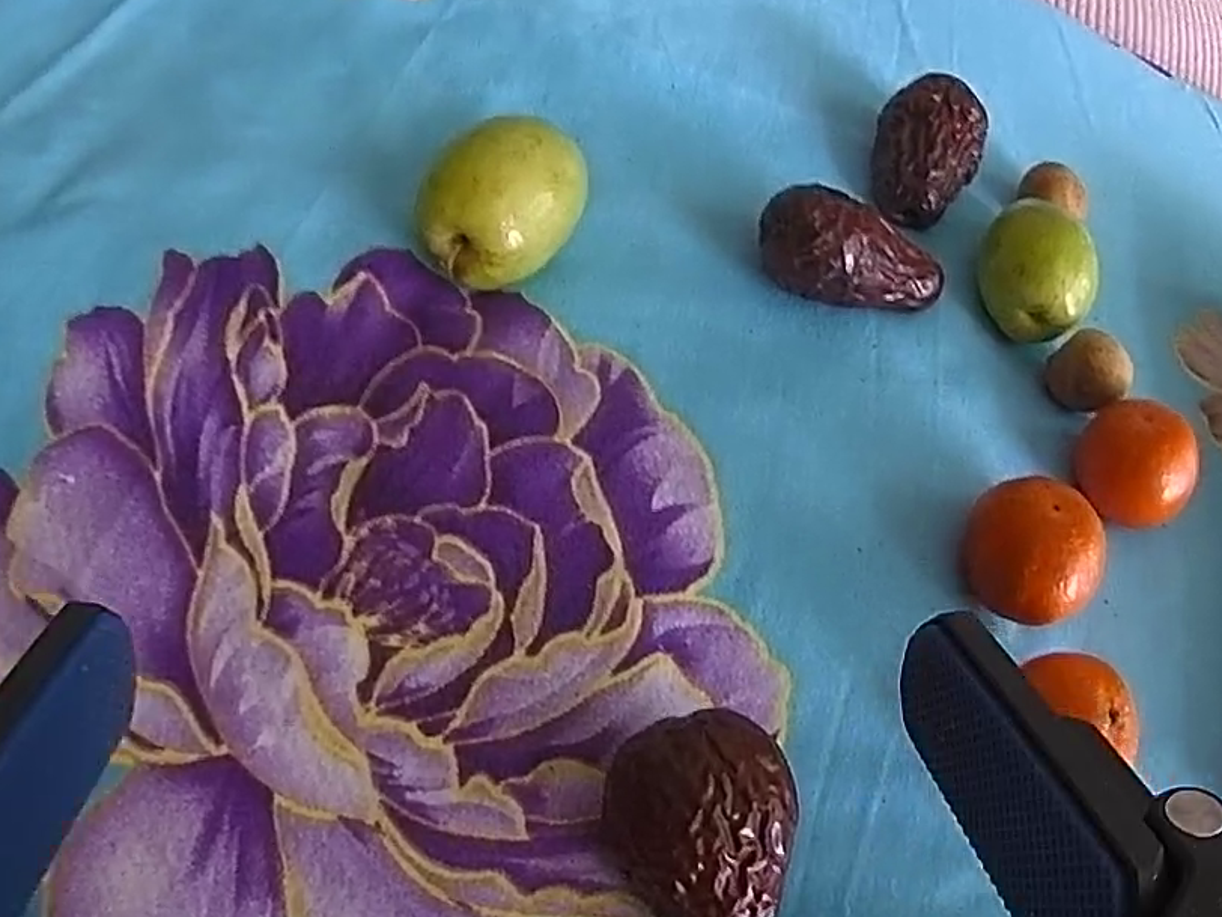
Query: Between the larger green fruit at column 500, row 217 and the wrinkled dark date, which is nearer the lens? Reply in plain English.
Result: Looks like the wrinkled dark date.
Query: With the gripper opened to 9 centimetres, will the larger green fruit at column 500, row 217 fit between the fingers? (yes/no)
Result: Yes.
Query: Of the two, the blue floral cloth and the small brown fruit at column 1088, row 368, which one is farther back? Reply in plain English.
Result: My answer is the blue floral cloth.
